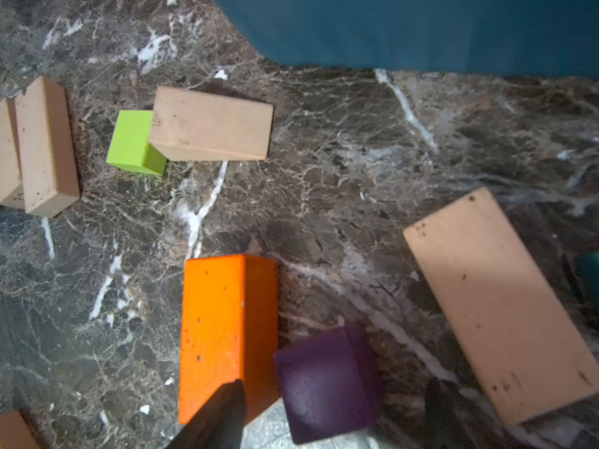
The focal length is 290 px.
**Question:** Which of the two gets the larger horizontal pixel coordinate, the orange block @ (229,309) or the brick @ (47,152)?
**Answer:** the orange block

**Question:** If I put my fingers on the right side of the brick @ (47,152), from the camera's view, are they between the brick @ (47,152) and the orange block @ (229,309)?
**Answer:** yes

